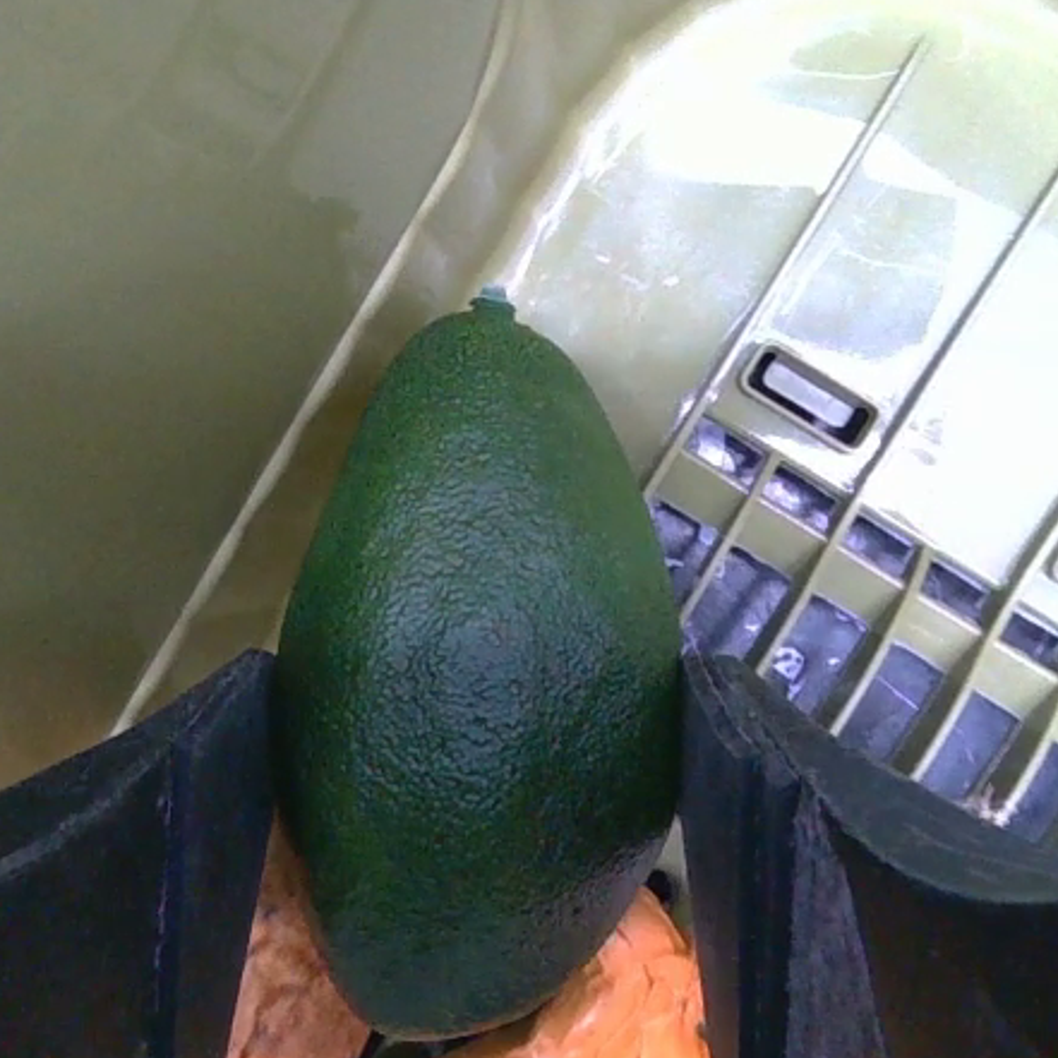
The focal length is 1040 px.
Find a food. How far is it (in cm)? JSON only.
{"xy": [478, 636], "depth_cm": 12.2}
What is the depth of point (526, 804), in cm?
12.3
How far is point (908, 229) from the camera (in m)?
0.188
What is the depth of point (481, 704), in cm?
12.1
